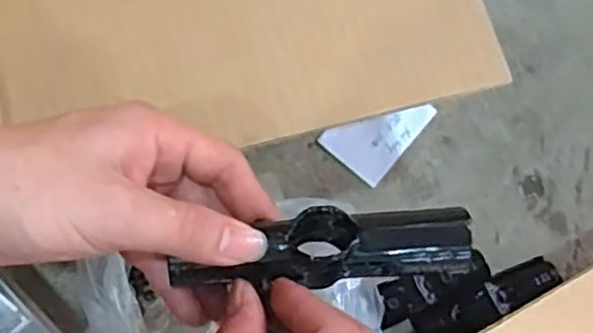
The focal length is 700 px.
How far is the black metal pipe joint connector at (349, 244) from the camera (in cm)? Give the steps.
Opposite edges: (167, 263), (475, 263)
Actual size ≈ 13.5 cm
Size in pixels = 475 - 167 = 308 px
Depth = focal length × actual size / size in pixels = 700 × 13.5 / 308 = 30.7 cm
